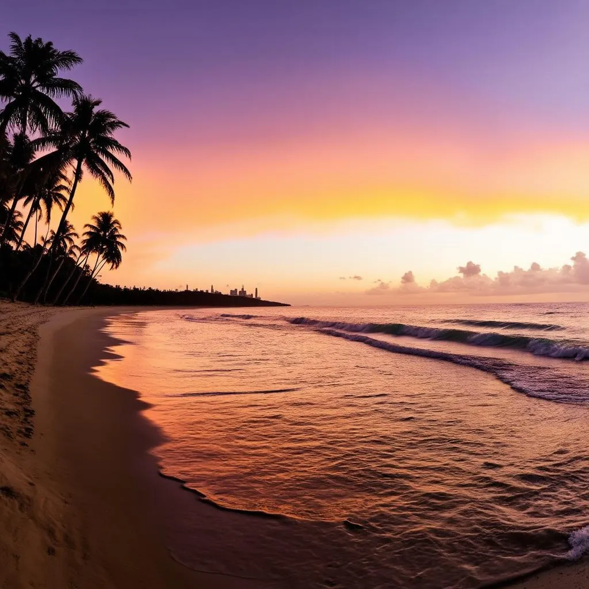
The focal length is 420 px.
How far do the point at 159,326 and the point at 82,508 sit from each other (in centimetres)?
3031

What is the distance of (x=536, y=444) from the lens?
5941mm

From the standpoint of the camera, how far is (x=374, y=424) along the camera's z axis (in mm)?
6992

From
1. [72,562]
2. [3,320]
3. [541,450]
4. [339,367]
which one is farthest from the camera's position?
[3,320]

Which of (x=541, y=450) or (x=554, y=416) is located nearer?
(x=541, y=450)

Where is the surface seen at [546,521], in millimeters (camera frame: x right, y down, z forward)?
(2329, 2095, 3832)

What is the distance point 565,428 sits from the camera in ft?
22.1

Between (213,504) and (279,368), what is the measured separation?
28.7 feet

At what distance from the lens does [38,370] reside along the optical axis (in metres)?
9.17

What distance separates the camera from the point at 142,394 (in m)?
9.06

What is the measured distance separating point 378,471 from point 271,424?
93.0 inches

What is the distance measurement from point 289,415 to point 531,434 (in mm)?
3911

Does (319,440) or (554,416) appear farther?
(554,416)

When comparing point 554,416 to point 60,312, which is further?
point 60,312

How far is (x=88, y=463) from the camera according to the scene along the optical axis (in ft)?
16.1

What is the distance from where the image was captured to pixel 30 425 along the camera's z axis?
5.49 metres

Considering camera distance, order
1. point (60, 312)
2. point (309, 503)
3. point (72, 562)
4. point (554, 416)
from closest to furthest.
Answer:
point (72, 562) → point (309, 503) → point (554, 416) → point (60, 312)

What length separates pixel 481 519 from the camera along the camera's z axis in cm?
390

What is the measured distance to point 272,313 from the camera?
76375 millimetres

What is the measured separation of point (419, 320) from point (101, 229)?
43831 millimetres

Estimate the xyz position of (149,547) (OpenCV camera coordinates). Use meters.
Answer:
(-1.17, 2.05, 3.37)

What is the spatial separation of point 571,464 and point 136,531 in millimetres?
5086

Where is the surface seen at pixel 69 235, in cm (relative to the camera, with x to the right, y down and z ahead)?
(-3013, -789, 5553)
